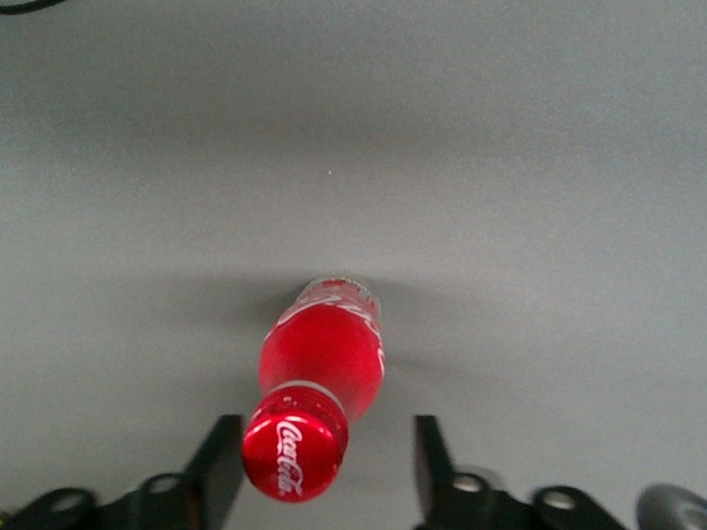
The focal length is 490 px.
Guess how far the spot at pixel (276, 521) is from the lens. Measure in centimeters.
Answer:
32 cm from the camera.
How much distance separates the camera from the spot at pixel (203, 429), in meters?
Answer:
Depth: 0.31 m.
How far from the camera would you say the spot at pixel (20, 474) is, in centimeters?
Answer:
The camera is 32 cm from the spot at pixel (20, 474).
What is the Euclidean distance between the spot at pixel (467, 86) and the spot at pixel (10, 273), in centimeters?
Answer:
Looks like 31 cm.
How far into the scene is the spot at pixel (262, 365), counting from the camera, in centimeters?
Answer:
Around 17 cm.
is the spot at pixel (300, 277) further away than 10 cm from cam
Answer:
yes
